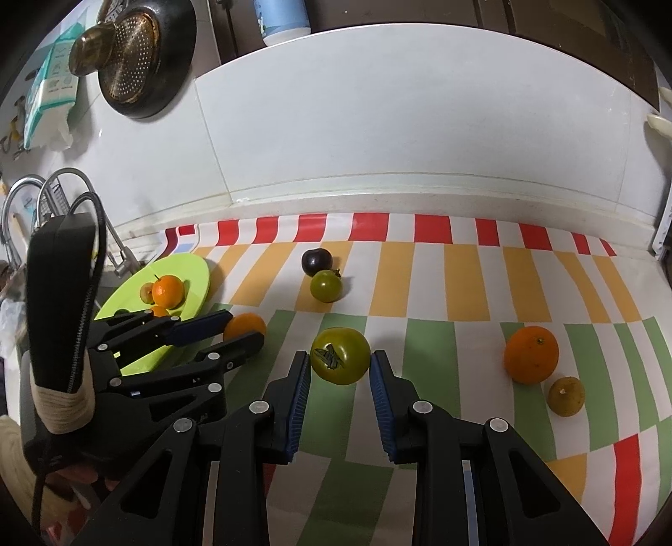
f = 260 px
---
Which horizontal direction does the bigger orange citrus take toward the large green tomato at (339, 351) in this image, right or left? left
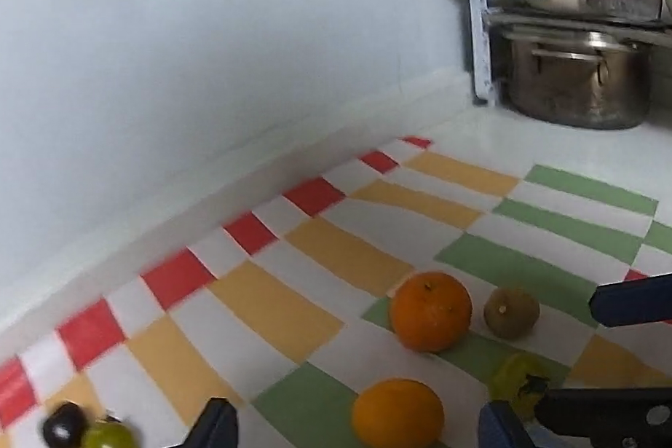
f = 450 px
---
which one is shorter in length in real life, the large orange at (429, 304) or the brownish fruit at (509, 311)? brownish fruit
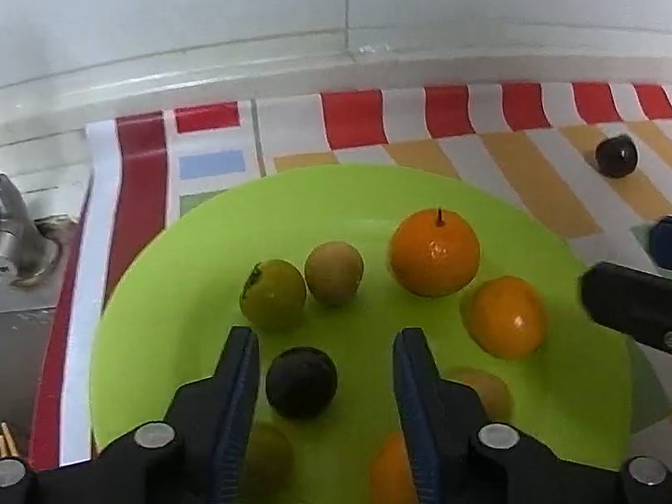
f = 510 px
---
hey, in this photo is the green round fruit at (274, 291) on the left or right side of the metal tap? right
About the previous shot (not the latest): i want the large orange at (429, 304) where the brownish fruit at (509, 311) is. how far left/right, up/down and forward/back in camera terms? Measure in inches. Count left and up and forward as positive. [-1.6, -0.1, 0.0]
